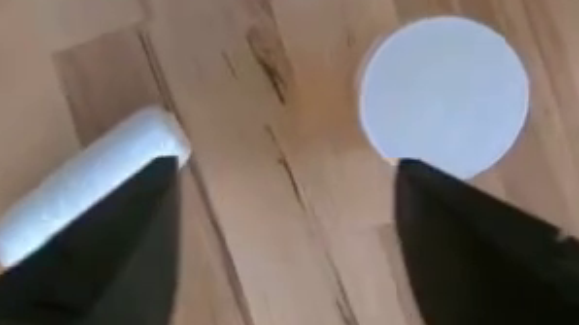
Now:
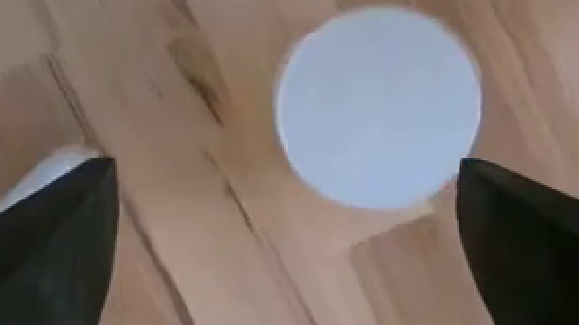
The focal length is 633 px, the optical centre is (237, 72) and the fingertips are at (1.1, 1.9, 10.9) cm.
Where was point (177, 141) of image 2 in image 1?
[243, 113]
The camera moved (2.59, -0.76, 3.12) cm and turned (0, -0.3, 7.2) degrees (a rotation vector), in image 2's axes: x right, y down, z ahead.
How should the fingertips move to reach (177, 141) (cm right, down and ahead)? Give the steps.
In image 1: (243, 113)
Lens distortion: small
Corrected for the turn = (243, 113) rotated by (0, 0.3, -7.2) degrees = (251, 112)
Parallax in x = 251 - 177 = 74 px
Pixels from centre = 251 - 237 = 14 px
Depth = (focal length × move right - pixels from centre × move ahead) / parallax = (633 × 2.59 - 14 × 3.12) / 74 = (1639.47 - 43.68) / 74 = 1595.79 / 74 = 21.6 cm
Right of the camera = (x - centre x) × depth / focal length = (177 - 237) × 21.6 / 633 = -2.0 cm
Down from the camera = (y - centre y) × depth / focal length = (141 - 72) × 21.6 / 633 = 2.4 cm
Offset = (right, down, depth) - fingertips = (-2.0, 2.4, 21.6) - (1.1, 1.9, 10.9) = (-3.1, 0.5, 10.7) cm
Would closing now pinch that exact spot? no
